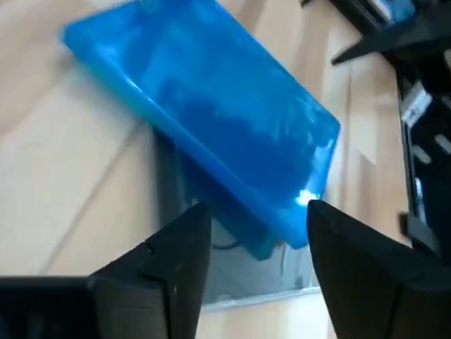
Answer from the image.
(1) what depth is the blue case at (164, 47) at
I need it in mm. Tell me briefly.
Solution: Maybe 192 millimetres.
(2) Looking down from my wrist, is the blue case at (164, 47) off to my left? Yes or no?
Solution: Yes.
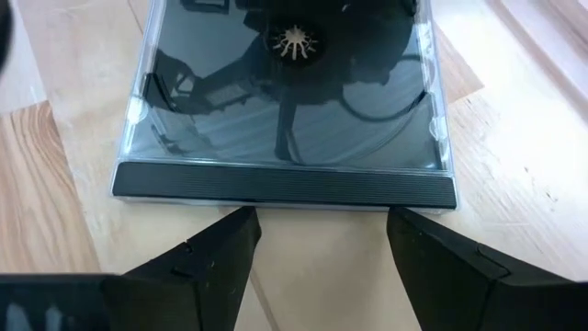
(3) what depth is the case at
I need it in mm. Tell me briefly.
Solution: Maybe 118 millimetres.
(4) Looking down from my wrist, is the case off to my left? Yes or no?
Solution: Yes.
